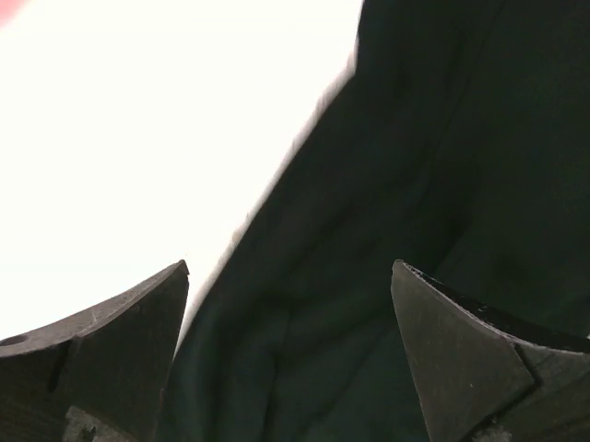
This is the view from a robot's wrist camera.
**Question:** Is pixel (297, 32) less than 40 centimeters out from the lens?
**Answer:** Yes.

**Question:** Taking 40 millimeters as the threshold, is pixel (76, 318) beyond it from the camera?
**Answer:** Yes.

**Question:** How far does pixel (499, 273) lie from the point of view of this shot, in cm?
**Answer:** 23.7 centimeters.

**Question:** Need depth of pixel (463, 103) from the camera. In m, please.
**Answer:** Roughly 0.239 meters.

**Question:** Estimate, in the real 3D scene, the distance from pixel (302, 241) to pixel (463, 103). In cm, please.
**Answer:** Looks like 14.8 centimeters.

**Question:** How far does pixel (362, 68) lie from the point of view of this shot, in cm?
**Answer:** 26.1 centimeters from the camera.

